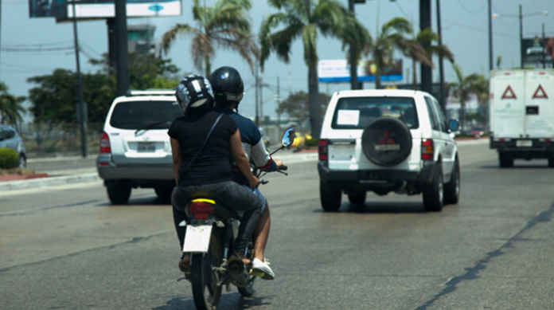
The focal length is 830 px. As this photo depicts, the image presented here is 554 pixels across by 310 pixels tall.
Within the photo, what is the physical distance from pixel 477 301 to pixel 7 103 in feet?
205

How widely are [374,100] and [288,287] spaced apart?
6.62 m

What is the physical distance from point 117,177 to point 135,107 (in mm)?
1308

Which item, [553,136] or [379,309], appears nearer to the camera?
[379,309]

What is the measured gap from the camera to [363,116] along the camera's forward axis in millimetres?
13039

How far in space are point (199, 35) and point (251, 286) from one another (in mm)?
31310

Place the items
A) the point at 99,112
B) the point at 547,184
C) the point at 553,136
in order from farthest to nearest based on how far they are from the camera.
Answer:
1. the point at 99,112
2. the point at 553,136
3. the point at 547,184

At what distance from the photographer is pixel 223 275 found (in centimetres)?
578

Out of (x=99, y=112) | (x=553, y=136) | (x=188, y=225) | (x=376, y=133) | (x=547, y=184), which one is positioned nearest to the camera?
(x=188, y=225)

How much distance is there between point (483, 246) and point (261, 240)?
13.5ft

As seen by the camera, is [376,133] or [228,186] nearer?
[228,186]

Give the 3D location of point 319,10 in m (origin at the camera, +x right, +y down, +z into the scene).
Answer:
(2.07, -7.00, 40.16)

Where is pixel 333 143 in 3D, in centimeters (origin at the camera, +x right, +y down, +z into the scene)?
(89, -19, 1288)

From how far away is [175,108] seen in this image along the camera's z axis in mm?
14766

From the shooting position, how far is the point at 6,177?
21.0 meters

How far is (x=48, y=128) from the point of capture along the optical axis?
1908 inches

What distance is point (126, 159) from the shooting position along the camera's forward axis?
14531 mm

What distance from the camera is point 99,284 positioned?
23.6ft

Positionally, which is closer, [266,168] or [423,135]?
[266,168]

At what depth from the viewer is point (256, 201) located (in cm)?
586

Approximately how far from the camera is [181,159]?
18.9 ft

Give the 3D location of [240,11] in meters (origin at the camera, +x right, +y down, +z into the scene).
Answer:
(-1.67, -6.61, 38.12)

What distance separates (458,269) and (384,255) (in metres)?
1.09
